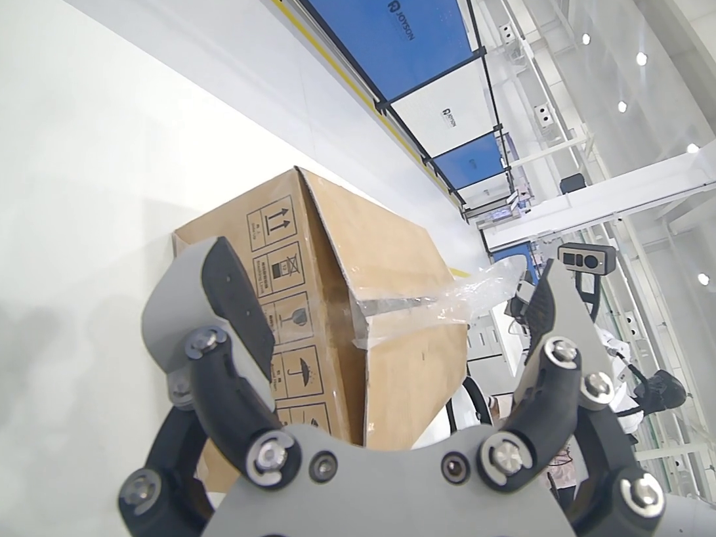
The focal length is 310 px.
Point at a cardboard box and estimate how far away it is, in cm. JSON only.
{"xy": [316, 247], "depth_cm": 23.4}
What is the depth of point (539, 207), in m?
5.876
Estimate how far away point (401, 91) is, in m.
3.134
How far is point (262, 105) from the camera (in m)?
1.533
